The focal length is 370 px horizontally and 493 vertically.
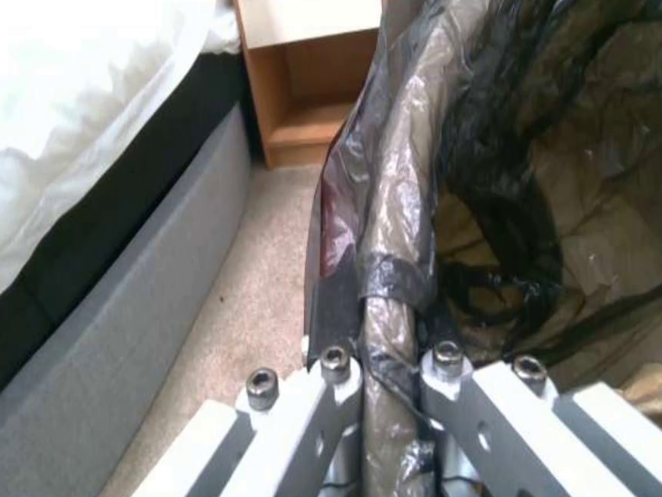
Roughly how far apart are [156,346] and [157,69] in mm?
347

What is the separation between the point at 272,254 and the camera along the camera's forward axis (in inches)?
35.50

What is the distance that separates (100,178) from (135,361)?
21.9cm

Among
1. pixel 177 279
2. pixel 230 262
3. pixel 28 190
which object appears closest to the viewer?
pixel 28 190

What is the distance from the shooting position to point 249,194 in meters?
1.093

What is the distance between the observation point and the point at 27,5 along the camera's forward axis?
417 mm

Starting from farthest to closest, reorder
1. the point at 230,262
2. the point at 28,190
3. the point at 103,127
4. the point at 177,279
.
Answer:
the point at 230,262 > the point at 177,279 > the point at 103,127 > the point at 28,190

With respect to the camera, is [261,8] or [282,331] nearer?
[282,331]

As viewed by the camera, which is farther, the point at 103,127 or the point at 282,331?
the point at 282,331

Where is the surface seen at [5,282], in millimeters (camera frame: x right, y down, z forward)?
(-357, 28, 409)

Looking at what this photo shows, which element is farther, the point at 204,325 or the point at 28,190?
the point at 204,325

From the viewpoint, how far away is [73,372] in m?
0.492

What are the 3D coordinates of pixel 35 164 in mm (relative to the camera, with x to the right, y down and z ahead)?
(-335, -72, 424)

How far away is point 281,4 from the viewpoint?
0.966 m

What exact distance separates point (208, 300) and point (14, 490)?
16.51 inches

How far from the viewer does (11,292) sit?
0.427 m

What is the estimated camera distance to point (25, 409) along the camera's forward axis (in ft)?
1.432

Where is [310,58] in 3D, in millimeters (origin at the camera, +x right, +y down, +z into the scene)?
(-74, -515, 1351)

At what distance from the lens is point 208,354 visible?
72.3 cm

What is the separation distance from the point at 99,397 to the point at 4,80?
325mm

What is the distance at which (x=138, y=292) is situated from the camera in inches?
23.62

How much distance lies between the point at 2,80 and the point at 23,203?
0.319 ft

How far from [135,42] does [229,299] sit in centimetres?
41.4
